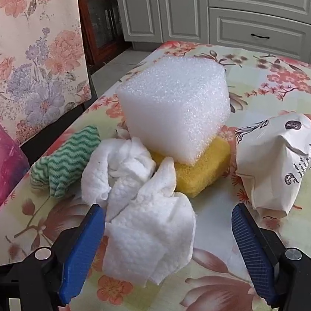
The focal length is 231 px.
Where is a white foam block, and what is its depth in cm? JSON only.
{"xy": [175, 106], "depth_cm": 13.3}
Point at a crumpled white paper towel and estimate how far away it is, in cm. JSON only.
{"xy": [151, 234], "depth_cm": 12.2}
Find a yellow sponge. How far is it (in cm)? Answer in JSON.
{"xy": [200, 169], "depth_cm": 16.0}
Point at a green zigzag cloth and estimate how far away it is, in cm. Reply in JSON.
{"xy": [62, 166], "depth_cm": 17.8}
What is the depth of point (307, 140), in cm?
14.6
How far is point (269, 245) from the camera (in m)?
0.08
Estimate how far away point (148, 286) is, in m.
0.14
